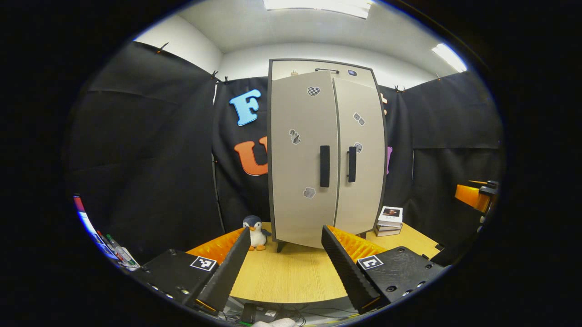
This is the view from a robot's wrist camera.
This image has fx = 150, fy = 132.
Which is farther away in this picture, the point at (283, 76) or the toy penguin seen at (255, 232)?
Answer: The toy penguin seen at (255, 232)
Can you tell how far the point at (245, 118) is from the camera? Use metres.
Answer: 1.000 metres
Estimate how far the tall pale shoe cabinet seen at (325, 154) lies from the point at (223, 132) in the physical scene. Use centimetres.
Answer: 86.1 centimetres
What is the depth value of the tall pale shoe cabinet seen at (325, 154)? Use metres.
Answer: 0.417 metres
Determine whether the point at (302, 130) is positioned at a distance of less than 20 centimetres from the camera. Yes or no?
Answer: No
